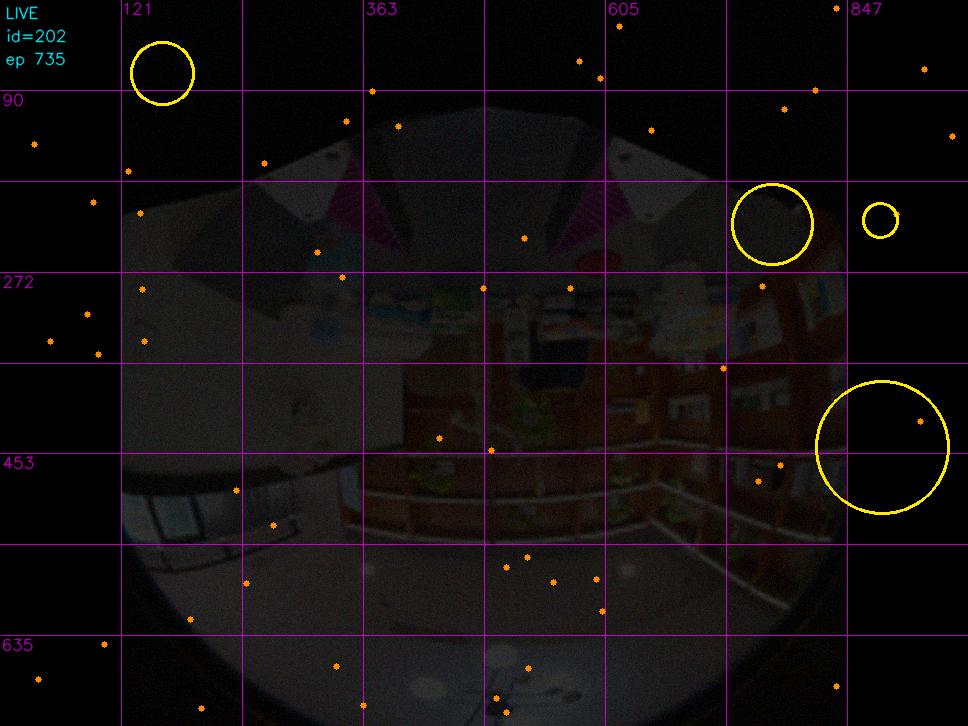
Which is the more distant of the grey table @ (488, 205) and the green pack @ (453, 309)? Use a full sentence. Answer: Looking at the grey table @ (488, 205) and the green pack @ (453, 309), the one further back is the green pack.
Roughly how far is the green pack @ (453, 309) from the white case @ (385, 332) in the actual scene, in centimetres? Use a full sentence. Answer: The white case @ (385, 332) lies at a distance from the green pack @ (453, 309) of about 17.3 centimeters.
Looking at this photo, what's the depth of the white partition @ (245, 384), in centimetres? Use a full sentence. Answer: Along the camera's viewing axis, the white partition @ (245, 384) is 50.3 centimeters out.
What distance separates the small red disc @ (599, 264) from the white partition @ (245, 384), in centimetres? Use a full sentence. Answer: The small red disc @ (599, 264) and the white partition @ (245, 384) are 80.8 centimeters apart.
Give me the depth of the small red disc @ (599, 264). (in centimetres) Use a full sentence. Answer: From the viewpoint of this photo, the small red disc @ (599, 264) is 43.2 centimeters away.
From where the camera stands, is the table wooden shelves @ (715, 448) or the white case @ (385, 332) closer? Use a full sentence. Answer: Of the table wooden shelves @ (715, 448) and the white case @ (385, 332), the one in front from the camera's view is the white case.
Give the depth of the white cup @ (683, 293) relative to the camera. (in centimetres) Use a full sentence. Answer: From where the picture was taken, the white cup @ (683, 293) is about 37.3 centimeters away.
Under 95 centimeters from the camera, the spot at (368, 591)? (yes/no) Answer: No
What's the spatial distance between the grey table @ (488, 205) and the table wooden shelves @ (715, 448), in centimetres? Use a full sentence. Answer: The grey table @ (488, 205) and the table wooden shelves @ (715, 448) are 208.2 centimeters apart.
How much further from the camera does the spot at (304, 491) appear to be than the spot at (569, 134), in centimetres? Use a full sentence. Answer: How much farther the spot at (304, 491) is than the spot at (569, 134) from the camera: 224.3 centimeters.
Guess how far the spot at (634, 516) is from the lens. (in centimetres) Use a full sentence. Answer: The picture puts the spot at (634, 516) at a depth of 225.8 centimeters.
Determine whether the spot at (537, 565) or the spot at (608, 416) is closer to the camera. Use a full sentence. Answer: Between the spot at (537, 565) and the spot at (608, 416), the one that comes first in depth is the spot at (537, 565).
